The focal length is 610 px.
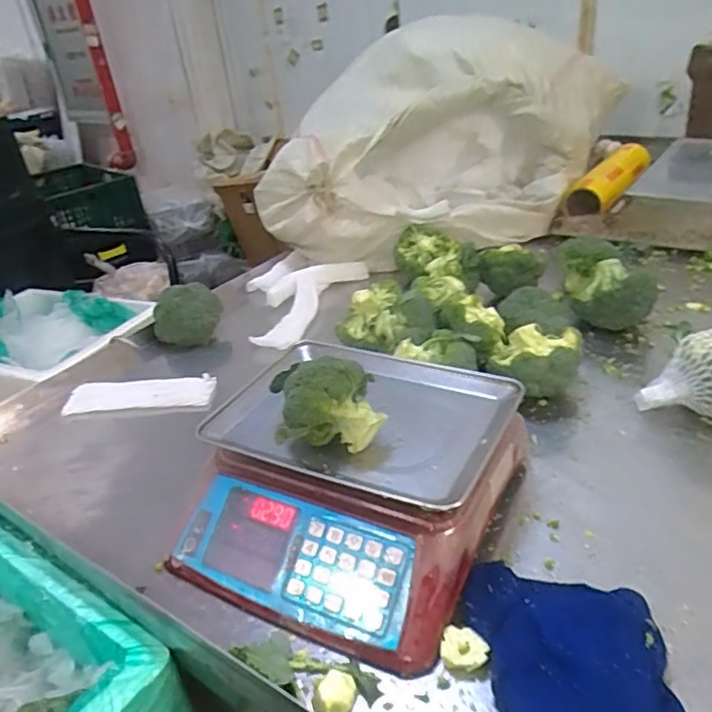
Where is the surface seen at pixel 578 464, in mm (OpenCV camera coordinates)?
(279, 137, 769)

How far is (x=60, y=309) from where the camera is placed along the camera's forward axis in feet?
5.633

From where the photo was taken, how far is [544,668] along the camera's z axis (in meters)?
0.506

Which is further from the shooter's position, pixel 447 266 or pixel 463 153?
pixel 463 153

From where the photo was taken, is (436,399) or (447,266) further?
(447,266)

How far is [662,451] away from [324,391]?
446 millimetres

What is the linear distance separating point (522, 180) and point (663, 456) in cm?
84.0

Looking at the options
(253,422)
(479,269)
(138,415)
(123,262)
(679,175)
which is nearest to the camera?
(253,422)

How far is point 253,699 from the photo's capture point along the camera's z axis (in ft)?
1.773

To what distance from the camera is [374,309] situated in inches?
40.65

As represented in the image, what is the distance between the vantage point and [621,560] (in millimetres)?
634

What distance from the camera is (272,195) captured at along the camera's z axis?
1.339m

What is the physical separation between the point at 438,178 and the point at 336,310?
40.4cm

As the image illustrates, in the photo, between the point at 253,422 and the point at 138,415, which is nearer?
the point at 253,422

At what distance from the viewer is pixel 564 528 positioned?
0.676 metres

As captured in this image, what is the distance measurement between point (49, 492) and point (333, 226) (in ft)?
2.370

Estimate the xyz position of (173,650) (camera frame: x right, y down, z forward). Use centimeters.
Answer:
(-18.3, 29.6, 61.7)

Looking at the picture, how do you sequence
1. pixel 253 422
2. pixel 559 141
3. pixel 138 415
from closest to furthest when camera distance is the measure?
pixel 253 422, pixel 138 415, pixel 559 141

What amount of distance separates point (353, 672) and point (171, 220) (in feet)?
7.929

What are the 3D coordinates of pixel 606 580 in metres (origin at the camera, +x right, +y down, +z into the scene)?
(0.252, 0.226, 0.617)

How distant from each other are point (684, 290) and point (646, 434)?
0.445 metres

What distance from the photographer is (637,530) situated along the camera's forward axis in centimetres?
66.5

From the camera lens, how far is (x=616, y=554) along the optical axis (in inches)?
25.26
